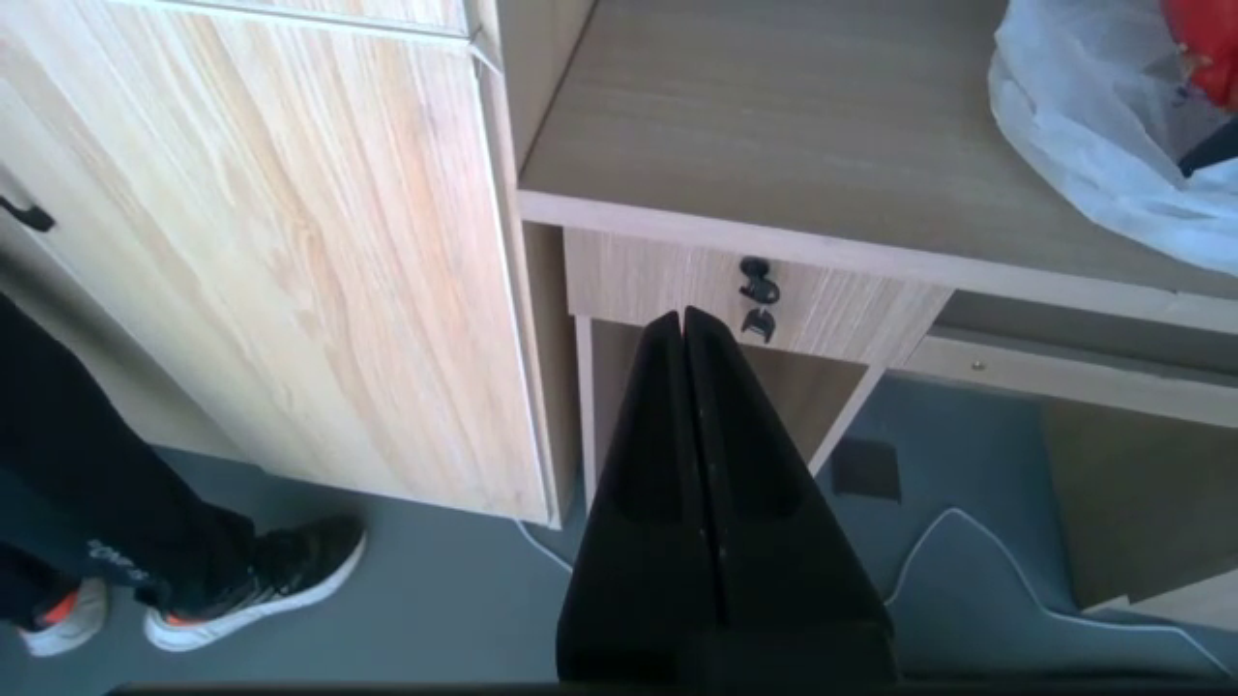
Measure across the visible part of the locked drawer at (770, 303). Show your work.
True size ≈ 27.2 cm
Edge pixels: (567, 271), (926, 328)
Size in pixels = √((926 - 567)² + (328 - 271)²) = 363 px
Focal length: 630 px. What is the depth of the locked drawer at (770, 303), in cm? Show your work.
Depth = focal length · true size / size in pixels = 630 · 27.2 / 363 = 47.2 cm
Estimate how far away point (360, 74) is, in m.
0.341
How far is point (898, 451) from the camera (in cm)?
107.4
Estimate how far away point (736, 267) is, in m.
0.448
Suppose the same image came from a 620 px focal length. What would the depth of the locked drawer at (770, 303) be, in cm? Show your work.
Depth = focal length · true size / size in pixels = 620 · 27.2 / 363 = 46.5 cm
